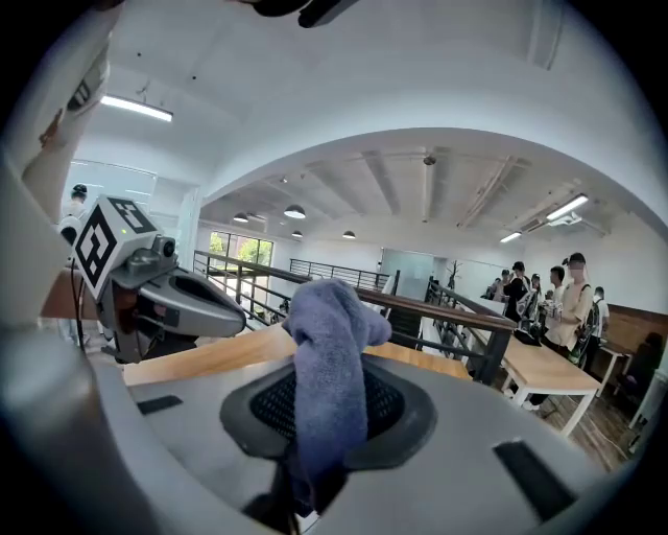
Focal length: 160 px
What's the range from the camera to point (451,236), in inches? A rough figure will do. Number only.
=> 198
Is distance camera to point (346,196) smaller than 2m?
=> no
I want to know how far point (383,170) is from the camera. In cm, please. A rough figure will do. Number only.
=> 341
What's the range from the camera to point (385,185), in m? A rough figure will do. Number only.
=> 4.05
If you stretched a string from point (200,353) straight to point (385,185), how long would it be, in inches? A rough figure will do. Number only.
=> 196
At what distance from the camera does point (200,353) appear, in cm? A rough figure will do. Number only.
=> 43
